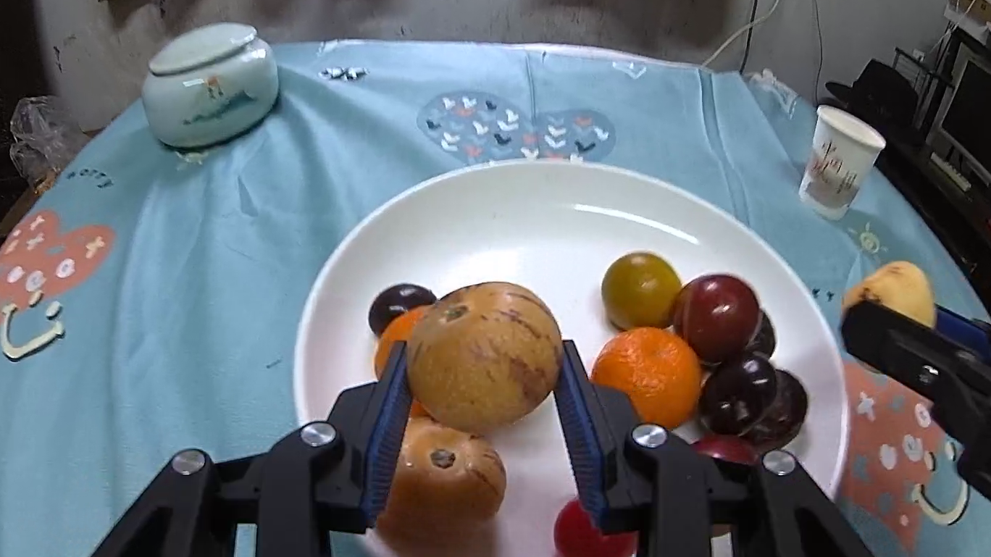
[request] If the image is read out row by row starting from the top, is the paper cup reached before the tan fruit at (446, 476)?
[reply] Yes
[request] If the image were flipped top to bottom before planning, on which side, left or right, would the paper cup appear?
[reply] Right
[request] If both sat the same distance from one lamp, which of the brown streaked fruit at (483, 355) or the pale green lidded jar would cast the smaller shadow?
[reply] The brown streaked fruit
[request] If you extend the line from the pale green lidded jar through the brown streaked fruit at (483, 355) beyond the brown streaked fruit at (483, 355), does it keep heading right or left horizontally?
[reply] Right
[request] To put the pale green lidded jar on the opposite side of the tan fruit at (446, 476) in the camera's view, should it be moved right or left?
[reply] Right
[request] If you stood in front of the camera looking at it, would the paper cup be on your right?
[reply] No
